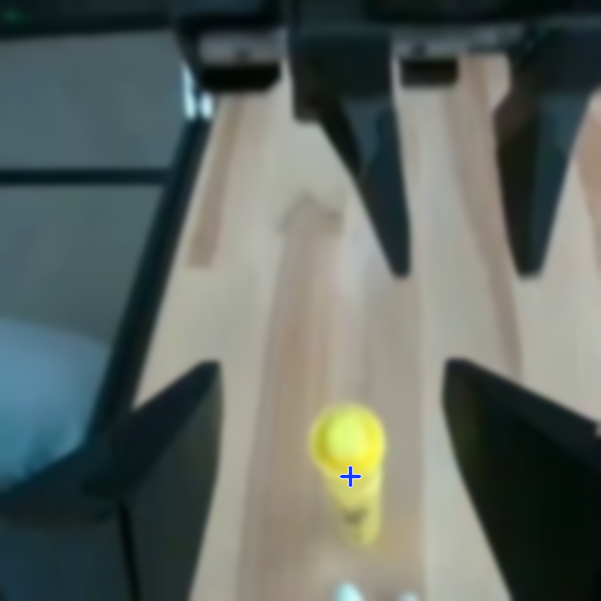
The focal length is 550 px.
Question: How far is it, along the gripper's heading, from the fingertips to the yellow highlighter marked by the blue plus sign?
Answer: 1.0 cm

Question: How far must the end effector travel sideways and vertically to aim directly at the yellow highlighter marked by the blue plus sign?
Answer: right 0.3 cm / down 2.9 cm

